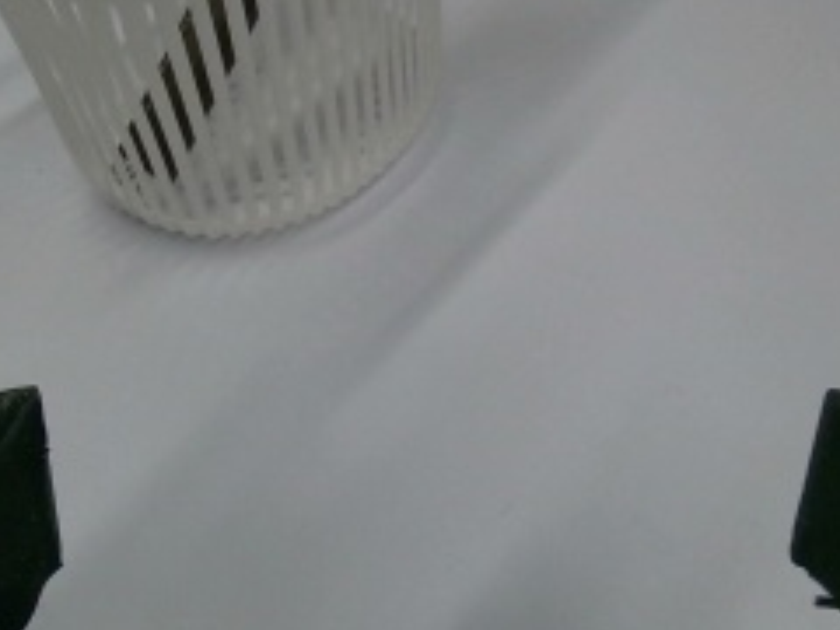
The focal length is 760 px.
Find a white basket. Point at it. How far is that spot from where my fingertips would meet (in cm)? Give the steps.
Where the fingertips would meet: pixel (439, 426), depth ≈ 11.2 cm
White basket: pixel (239, 103), depth ≈ 19.3 cm
Ahead = object depth − fingertip depth = 19.3 − 11.2 = 8.1 cm
Right of the fingertips ≈ -4.3 cm
Down from the fingertips ≈ -8.1 cm
Total distance = √(ahead² + right² + down²) = √(8.1² + (-4.3)² + (-8.1)²) = 12.2 cm
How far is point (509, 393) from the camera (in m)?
0.200
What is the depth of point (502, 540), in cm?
17.8
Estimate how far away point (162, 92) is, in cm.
19.1
